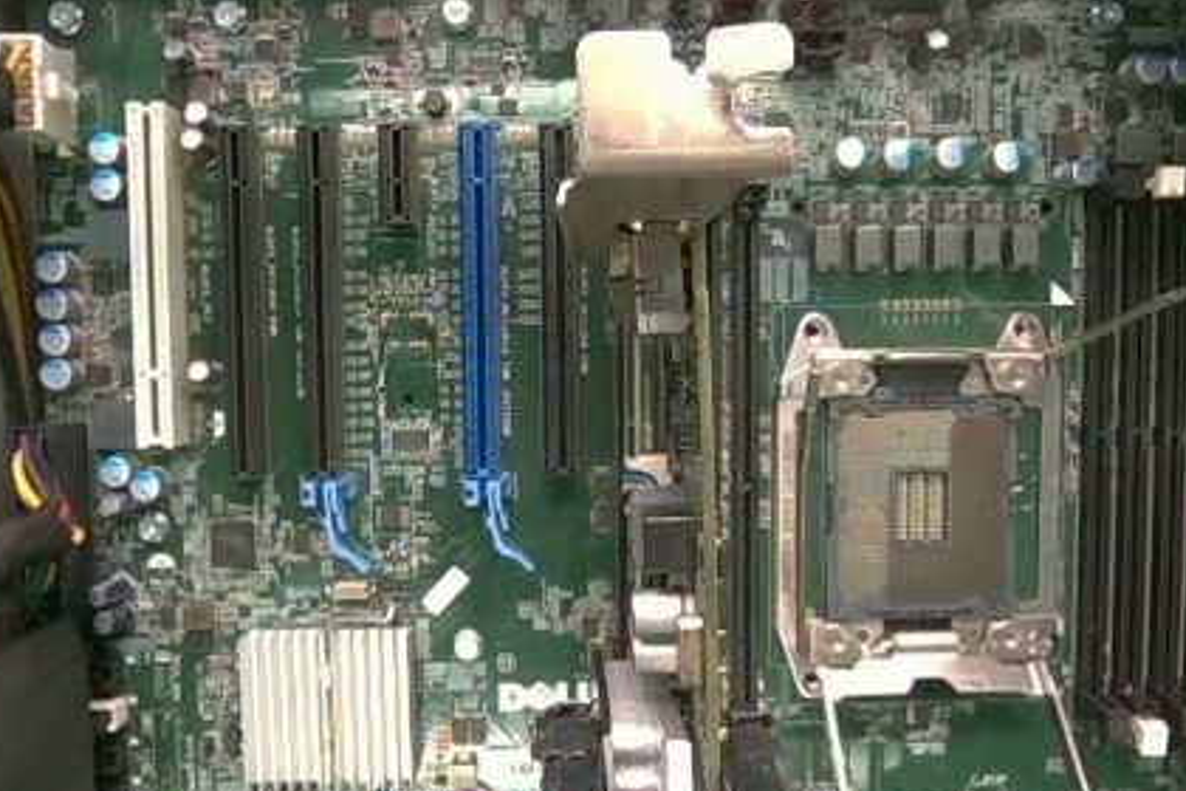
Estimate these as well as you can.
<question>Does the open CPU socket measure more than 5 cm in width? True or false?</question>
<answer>True</answer>
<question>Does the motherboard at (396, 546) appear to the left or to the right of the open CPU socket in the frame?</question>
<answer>left</answer>
